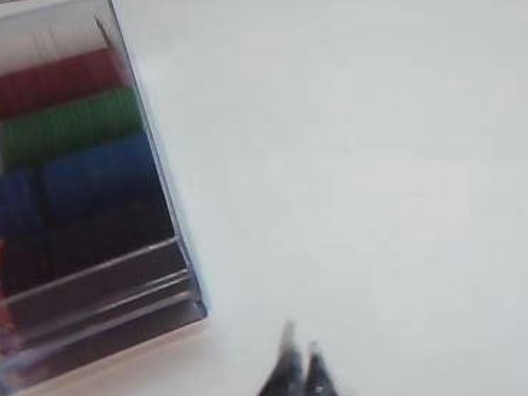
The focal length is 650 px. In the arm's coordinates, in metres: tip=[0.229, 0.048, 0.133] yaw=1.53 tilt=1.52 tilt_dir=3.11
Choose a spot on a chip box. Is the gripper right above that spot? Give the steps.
Chip box: pixel (65, 192)
Where the gripper would land: below the picture
Offset right in the picture: about -0.114 m
Offset up in the picture: about 0.126 m
Picture right, in the arm's axes = (cos(yaw), sin(yaw)) = (cos(1.53), sin(1.53)) = (0.041, 0.999)
Picture up, in the arm's axes = (-sin(yaw), cos(yaw)) = (-0.999, 0.041)
Move = offset right * picture right + offset up * picture up = -0.114 * (0.041, 0.999) + 0.126 * (-0.999, 0.041) = (-0.131, -0.109) m
New position = tip + move = (0.229, 0.048) + (-0.131, -0.109) = (0.098, -0.061) m
Distance to move = sqrt((-0.131)^2 + (-0.109)^2) = 0.170 m
Lined up (within 0.02 m)? 0.170 >= 0.02, so no
